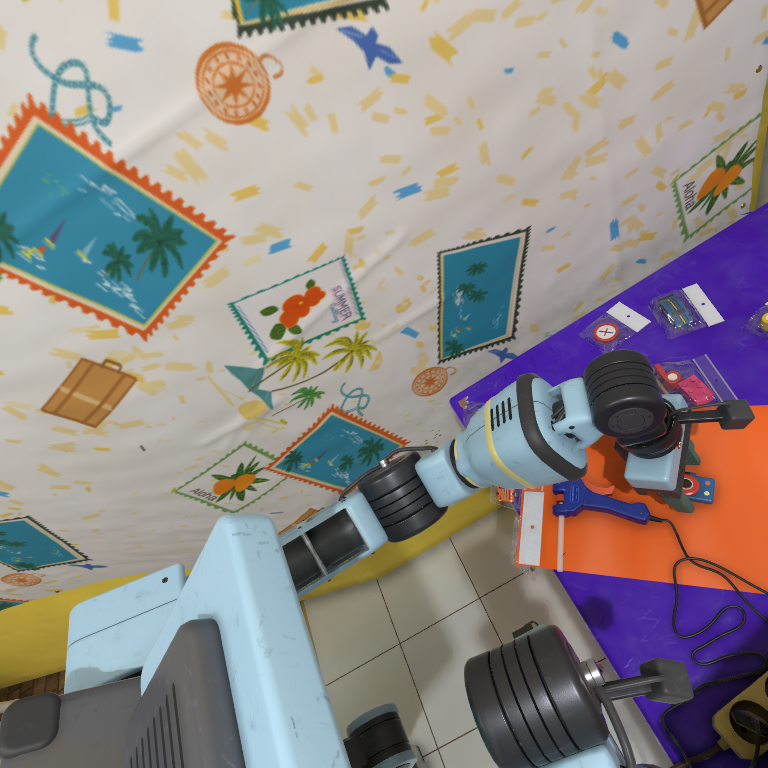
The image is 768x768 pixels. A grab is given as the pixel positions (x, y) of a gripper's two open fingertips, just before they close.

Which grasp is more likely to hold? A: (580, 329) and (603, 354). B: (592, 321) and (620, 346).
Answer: B

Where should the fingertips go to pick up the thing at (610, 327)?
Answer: [[586, 337], [626, 330]]

